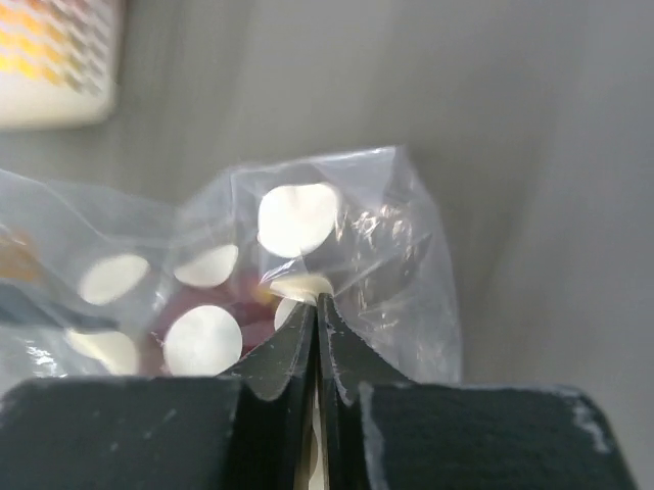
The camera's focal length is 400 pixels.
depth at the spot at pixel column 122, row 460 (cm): 3
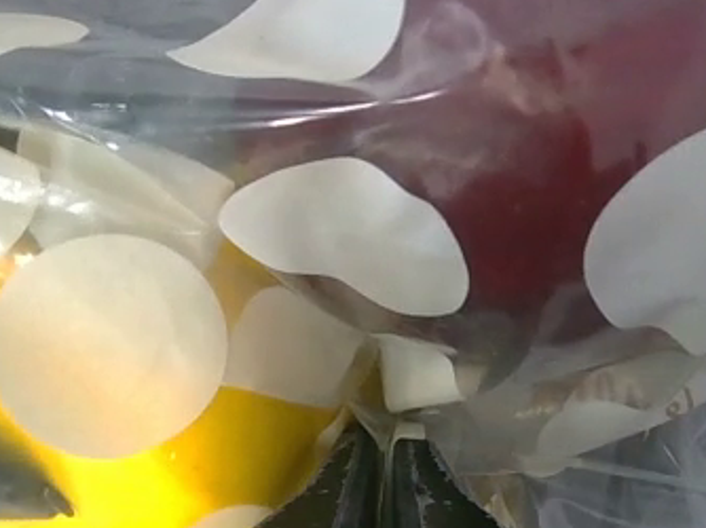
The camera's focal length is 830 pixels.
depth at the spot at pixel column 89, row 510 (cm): 14
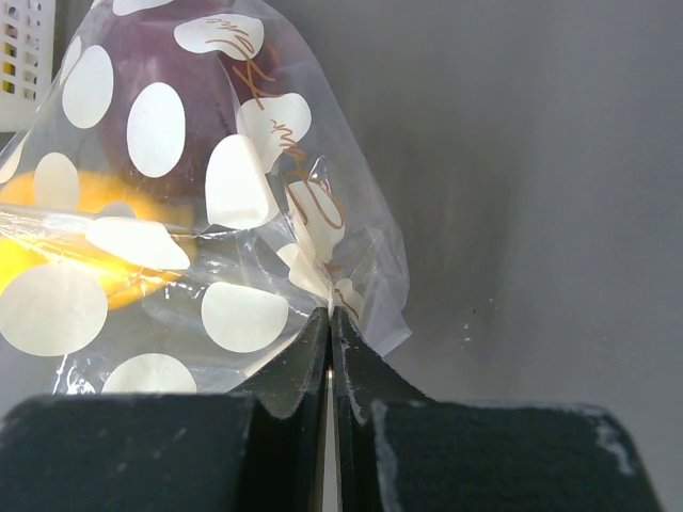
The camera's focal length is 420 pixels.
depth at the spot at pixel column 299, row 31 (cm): 20
